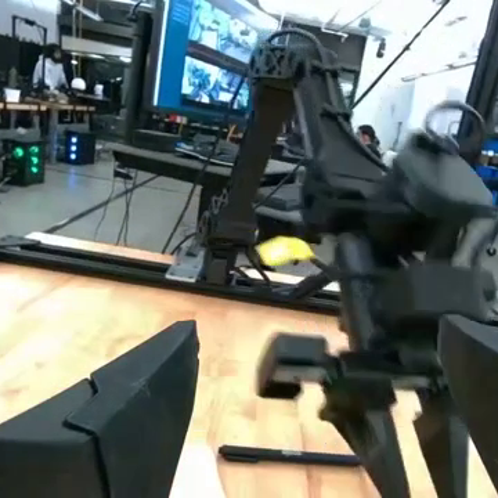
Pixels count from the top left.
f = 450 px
the pen near 235,454 forward separation from the jaw tips along the gripper's axis: 22 cm
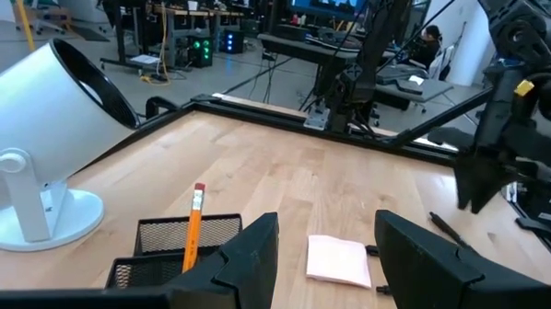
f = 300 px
the white lamp-like cylinder near 68,118 forward separation from the jaw tips along the gripper's axis: 16 cm
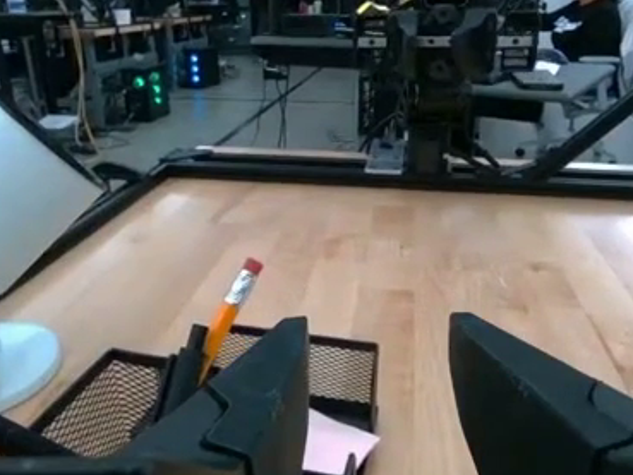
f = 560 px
the orange pencil near 251,271 forward separation from the jaw tips along the gripper's axis: 10 cm
